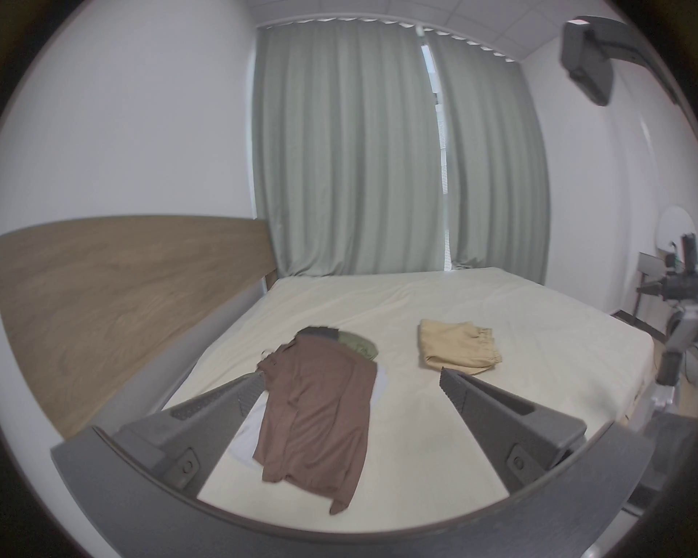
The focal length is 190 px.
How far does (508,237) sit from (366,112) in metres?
1.709

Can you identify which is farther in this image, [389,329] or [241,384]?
[389,329]

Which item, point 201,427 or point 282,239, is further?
point 282,239

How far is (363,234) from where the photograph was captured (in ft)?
4.673

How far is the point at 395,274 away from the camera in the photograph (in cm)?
146.8

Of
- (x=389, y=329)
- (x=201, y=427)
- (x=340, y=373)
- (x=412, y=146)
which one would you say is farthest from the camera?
(x=412, y=146)

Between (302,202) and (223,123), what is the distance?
0.762 meters

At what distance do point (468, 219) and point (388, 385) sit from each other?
1537 mm

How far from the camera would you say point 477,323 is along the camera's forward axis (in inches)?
25.93

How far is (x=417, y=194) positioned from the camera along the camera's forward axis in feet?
4.464

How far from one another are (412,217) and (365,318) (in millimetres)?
1005

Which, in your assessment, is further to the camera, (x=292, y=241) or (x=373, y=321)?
(x=292, y=241)

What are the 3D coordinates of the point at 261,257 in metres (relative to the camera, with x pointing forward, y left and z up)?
(1.190, 0.583, 0.147)

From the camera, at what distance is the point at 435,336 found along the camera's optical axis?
55.2 cm

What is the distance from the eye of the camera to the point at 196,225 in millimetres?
600

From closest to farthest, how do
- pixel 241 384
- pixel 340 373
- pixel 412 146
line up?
pixel 241 384 → pixel 340 373 → pixel 412 146

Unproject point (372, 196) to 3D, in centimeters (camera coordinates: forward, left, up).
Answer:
(135.4, -17.9, 62.7)

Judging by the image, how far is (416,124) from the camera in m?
1.195

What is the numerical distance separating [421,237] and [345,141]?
3.160 feet

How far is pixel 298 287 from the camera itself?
1.224 m

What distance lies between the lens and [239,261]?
0.916 m

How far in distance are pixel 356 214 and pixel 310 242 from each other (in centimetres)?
41.7

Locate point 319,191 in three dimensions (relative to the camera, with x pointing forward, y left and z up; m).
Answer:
(1.314, 0.221, 0.654)
